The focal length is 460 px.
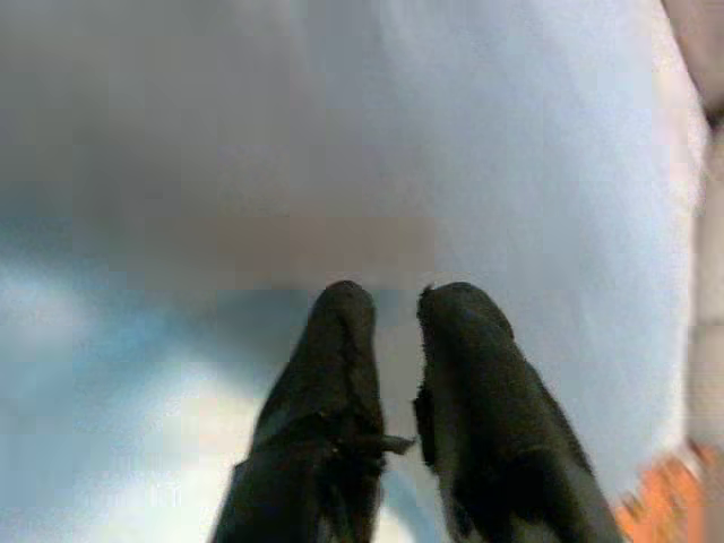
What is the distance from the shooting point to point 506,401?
0.205ft

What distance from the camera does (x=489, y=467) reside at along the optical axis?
59 mm

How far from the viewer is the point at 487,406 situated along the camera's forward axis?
62 millimetres

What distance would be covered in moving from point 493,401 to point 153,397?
6.4 centimetres

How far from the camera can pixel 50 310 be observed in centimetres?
7.9

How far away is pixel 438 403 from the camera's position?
0.230ft

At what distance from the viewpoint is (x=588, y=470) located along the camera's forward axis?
0.059 m

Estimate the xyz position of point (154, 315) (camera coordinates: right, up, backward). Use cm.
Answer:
(-3.9, -0.9, -8.8)

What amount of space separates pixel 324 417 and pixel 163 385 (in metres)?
0.041

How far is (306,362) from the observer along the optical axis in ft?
0.233

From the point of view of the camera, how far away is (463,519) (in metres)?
0.062

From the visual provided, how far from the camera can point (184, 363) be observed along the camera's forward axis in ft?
0.298

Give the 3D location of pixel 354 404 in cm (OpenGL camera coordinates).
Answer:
(-0.1, -1.9, -6.6)

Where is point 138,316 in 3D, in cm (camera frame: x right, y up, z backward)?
(-4.1, -0.9, -8.6)
